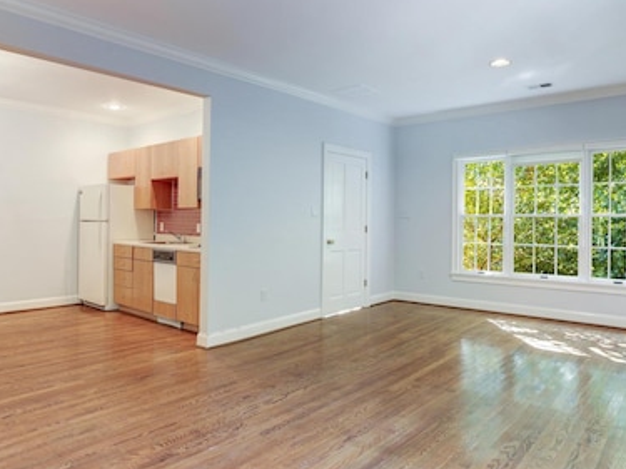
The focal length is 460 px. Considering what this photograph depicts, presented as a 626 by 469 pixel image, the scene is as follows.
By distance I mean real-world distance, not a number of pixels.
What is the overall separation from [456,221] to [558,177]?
1335 millimetres

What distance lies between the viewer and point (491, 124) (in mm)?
6215

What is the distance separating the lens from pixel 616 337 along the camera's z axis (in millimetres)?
5027

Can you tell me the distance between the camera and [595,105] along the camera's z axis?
5.50 m

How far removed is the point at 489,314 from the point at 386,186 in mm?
2249

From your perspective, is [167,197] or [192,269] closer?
[192,269]

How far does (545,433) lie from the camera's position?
2775 millimetres

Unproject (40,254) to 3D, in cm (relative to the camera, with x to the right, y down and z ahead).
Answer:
(-373, 27, 611)

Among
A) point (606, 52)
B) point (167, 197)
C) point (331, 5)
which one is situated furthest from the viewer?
point (167, 197)

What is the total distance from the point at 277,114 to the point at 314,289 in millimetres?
2117

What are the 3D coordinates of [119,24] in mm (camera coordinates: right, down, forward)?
(-1480, -1603, 3409)

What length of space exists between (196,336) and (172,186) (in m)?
2.33

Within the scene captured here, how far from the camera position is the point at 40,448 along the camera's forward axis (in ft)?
7.84

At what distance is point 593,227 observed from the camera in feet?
18.4

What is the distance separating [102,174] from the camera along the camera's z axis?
22.3 ft

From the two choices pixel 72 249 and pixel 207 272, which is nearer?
pixel 207 272

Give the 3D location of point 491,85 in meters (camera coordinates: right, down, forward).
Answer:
(1.96, -1.65, 5.22)

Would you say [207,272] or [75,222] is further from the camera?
[75,222]

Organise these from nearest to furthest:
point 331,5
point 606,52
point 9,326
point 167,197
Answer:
point 331,5 < point 606,52 < point 9,326 < point 167,197

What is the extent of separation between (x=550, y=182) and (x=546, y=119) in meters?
0.78

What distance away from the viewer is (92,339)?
4.58 m

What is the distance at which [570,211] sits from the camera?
5.77m

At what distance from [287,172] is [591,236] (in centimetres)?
363
